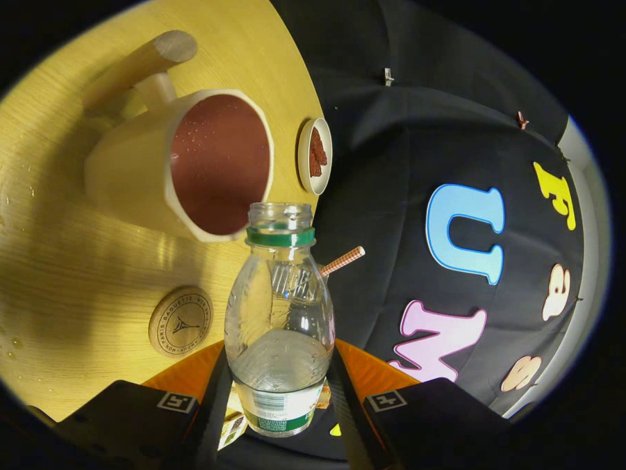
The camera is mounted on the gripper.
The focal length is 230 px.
The spot at pixel (291, 146) — depth? Roughly is fine. Tell me briefly.
It's roughly 41 cm from the lens.
Give me the depth of the spot at pixel (315, 279). Roughly is fine. Tell me briefly.
11 cm.
Measure the straight-line distance from the round coaster at (180, 321) to the spot at pixel (291, 146). Roughly is fine. Tell me briefly.
Around 39 cm, point to point.
between the round coaster at (180, 321) and the spot at pixel (358, 335) which is further from camera
Tell me briefly.
It's the spot at pixel (358, 335).
What's the camera depth reading for the spot at pixel (304, 402)? Roughly is fine. Tell me briefly.
10 cm or so.
Which of the spot at pixel (272, 346) and the spot at pixel (357, 192) is the camera farther from? Tell me briefly.
The spot at pixel (357, 192) is the farther one.
camera to the spot at pixel (139, 273) distance pls
Roughly is fine. Tell me briefly.
About 15 cm from the camera.
Find the distance between the spot at pixel (139, 273) and the spot at pixel (358, 335). Roughly is fine. Tell me briefly.
It's about 56 cm.
